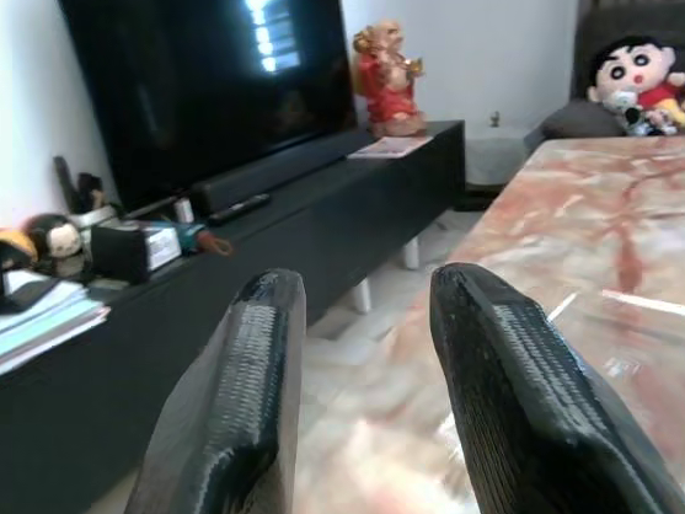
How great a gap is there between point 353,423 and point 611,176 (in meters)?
0.54

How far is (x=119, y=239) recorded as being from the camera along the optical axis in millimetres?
941

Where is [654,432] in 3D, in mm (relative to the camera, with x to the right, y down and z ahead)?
(159, 89, 259)

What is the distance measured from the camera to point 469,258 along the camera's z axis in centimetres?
47.8

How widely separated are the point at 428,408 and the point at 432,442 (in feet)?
0.08

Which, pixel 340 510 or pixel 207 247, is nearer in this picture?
pixel 340 510

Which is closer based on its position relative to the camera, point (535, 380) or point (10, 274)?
point (535, 380)

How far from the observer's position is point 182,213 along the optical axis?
1221 mm

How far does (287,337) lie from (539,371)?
3.3 cm

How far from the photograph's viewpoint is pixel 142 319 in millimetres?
910

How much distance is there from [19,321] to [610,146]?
961 millimetres

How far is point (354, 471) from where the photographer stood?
0.26 meters

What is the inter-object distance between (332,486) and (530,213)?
415 millimetres

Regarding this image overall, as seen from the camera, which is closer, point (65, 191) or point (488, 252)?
point (488, 252)

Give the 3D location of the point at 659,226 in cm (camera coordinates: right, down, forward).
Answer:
(31.0, -3.0, 49.1)

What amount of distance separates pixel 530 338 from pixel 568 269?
40.3cm

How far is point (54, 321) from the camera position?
0.77 m

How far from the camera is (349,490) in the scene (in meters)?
0.25

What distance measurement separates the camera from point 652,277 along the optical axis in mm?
406

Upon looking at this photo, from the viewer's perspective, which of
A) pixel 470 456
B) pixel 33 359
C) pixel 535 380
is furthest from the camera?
pixel 33 359

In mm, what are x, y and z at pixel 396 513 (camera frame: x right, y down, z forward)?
(25, 120, 235)

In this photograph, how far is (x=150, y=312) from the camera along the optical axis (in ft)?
3.03

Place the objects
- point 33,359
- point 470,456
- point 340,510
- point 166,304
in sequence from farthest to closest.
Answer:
point 166,304 > point 33,359 > point 340,510 > point 470,456
